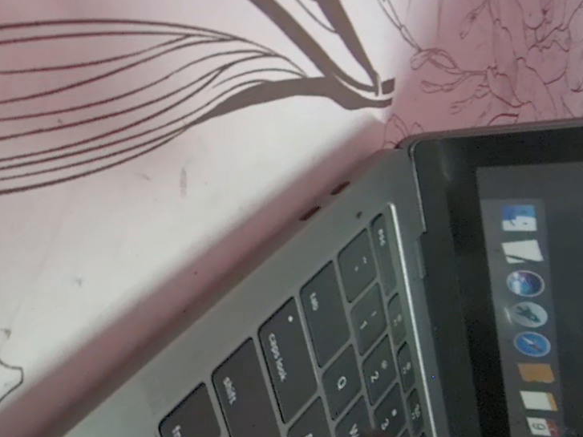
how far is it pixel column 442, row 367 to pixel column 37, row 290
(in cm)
17.0 cm

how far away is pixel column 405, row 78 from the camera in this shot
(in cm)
21.0 cm

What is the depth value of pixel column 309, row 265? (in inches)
6.5 in

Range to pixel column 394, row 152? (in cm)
19.2 cm

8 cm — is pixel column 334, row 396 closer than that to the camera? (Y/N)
N

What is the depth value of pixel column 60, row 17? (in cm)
10.1 cm

